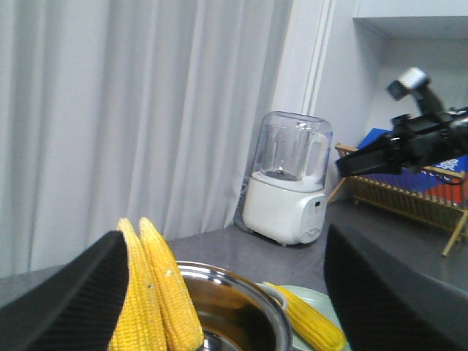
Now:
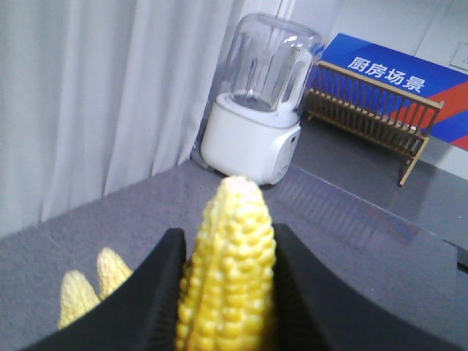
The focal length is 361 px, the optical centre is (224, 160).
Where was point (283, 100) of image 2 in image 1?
[307, 173]
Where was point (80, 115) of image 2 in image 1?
[147, 176]
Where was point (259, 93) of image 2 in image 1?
[286, 169]
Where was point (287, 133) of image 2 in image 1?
[309, 196]
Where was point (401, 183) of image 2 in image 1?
[444, 253]
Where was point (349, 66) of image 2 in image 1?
hidden
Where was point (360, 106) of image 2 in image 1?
[397, 186]
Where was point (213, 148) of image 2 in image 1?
[250, 213]
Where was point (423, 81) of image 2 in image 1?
[456, 161]
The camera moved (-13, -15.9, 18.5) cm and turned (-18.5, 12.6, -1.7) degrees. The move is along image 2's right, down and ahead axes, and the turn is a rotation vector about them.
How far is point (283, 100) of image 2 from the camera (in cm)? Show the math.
Same point in image 1: (307, 173)
Lens distortion: small
Without the rotation = (307, 173) rotated by (18.5, -12.6, 1.7) degrees = (229, 56)
Parallax in x = 229 - 283 = -54 px
Pixels from centre = 229 - 224 = 5 px
Depth = (focal length * move right - pixels from centre * move ahead) / parallax = (361 * (-13) - 5 * 18.5) / (-54) = (-4693 - 92.5) / (-54) = -4785.5 / (-54) = 88.6 cm
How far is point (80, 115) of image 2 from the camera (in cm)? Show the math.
Same point in image 1: (147, 176)
Lens distortion: small
Without the rotation = (147, 176) rotated by (18.5, -12.6, 1.7) degrees = (54, 49)
Parallax in y = 49 - 115 = -66 px
Pixels from centre = 49 - 160 = -111 px
Depth = (focal length * move down - pixels from centre * move ahead) / parallax = (361 * (-15.9) - (-111) * 18.5) / (-66) = (-5739.9 - (-2053.5)) / (-66) = -3686.4 / (-66) = 55.9 cm
